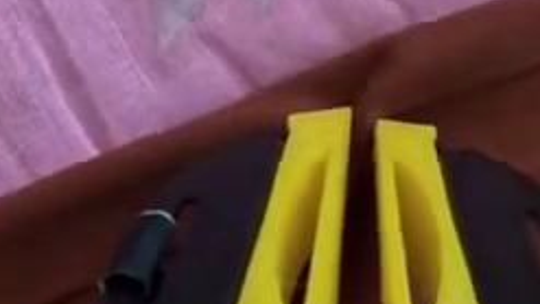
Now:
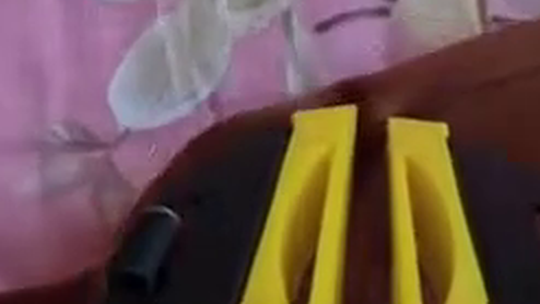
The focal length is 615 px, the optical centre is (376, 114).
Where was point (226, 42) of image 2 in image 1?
out of view
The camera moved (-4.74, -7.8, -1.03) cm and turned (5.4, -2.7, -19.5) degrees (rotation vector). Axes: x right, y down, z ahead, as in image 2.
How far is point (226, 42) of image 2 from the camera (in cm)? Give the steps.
Same point in image 1: out of view, so can't triangulate
Estimated depth ≈ 18.2 cm
